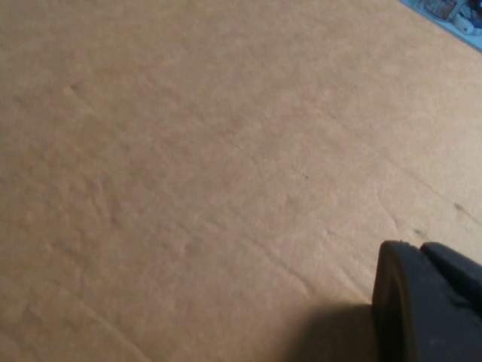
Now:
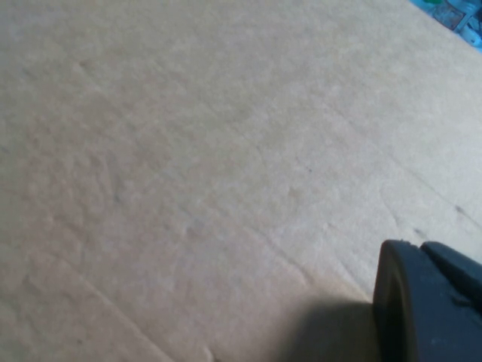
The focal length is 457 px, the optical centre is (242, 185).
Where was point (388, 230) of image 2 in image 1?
[388, 233]
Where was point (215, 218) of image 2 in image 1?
[212, 233]
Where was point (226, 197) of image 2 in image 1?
[223, 212]
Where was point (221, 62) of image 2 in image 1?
[211, 75]
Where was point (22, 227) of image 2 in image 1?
[20, 256]
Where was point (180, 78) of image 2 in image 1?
[171, 94]
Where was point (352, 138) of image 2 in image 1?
[347, 142]
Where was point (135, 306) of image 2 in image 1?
[137, 328]
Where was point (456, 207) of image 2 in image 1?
[455, 204]
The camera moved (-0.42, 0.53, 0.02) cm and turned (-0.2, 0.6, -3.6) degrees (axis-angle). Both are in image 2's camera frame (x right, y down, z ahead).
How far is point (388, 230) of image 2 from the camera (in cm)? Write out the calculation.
In image 1: (388, 233)
Lens distortion: small
Without the rotation = (388, 233) rotated by (0.2, -0.6, 3.6) degrees = (379, 240)
Shift in y = 240 - 230 = 10 px
Pixels from centre = 240 - 185 = 55 px
Depth = (focal length * move down - pixels from centre * move ahead) / shift = (457 * 0.53 - 55 * 0.02) / 10 = (242.21 - 1.1) / 10 = 241.11 / 10 = 24.1 cm
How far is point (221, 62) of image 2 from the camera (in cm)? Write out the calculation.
In image 1: (211, 75)
Lens distortion: small
Without the rotation = (211, 75) rotated by (0.2, -0.6, 3.6) degrees = (213, 71)
Shift in y = 71 - 62 = 9 px, too small to triangulate
Depth: about 26.9 cm
